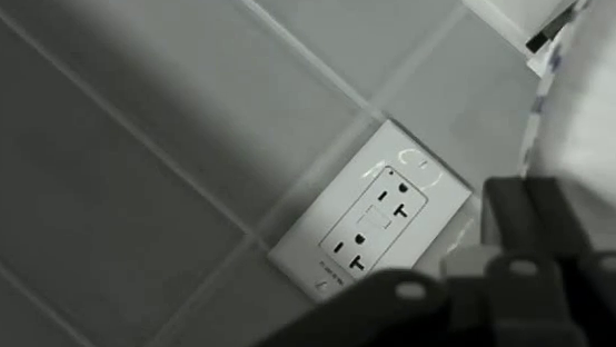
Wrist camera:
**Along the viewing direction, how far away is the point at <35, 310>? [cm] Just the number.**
46.2

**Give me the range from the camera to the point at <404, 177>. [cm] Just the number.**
49.8

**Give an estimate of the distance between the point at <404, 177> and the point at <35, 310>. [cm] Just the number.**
22.1

